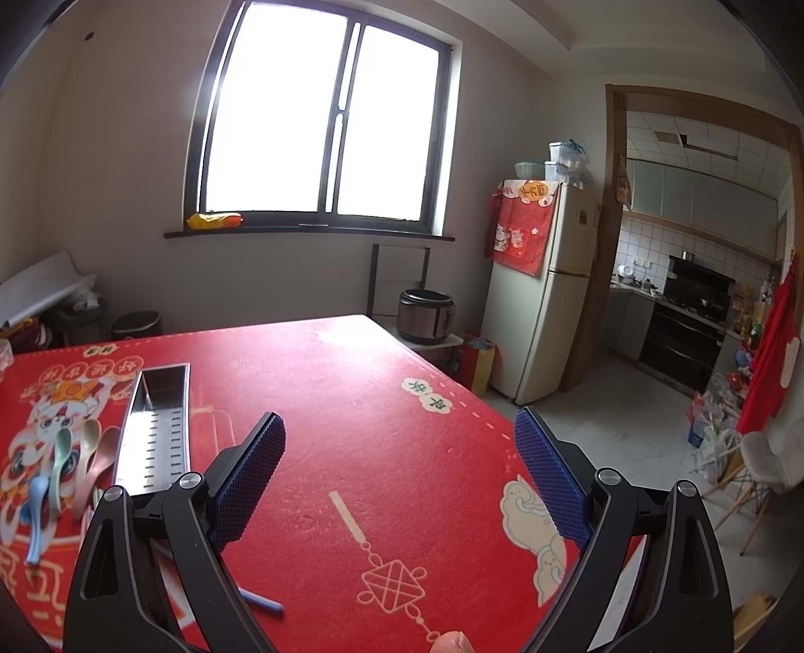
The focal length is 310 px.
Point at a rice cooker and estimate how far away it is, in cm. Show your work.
Position in the image: (425, 314)
Endpoints: (398, 312), (450, 321)
Size in pixels = sqrt((450 - 398)^2 + (321 - 312)^2) = 53 px
True size ≈ 25.1 cm
Depth = focal length * true size / size in pixels = 310 * 25.1 / 53 = 146.8 cm
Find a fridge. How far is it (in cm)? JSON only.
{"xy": [531, 316], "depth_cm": 165.4}
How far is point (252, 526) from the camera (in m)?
0.234
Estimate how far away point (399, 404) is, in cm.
46.9
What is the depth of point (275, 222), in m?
1.340
